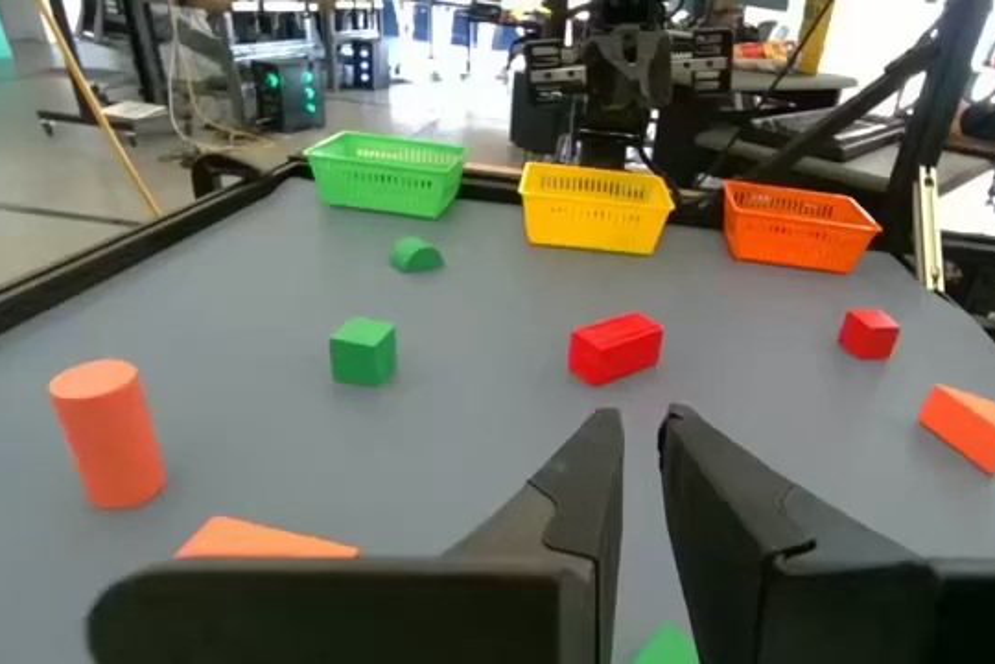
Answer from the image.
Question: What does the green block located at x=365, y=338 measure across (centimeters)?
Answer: 3.7 cm.

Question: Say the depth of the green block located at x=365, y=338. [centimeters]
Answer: 35.6 cm.

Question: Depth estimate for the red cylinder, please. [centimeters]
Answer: 24.2 cm.

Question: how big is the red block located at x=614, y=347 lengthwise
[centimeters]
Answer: 6.8 cm.

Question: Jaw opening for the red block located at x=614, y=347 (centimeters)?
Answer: 4.0 cm.

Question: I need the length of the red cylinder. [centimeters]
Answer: 6.8 cm.

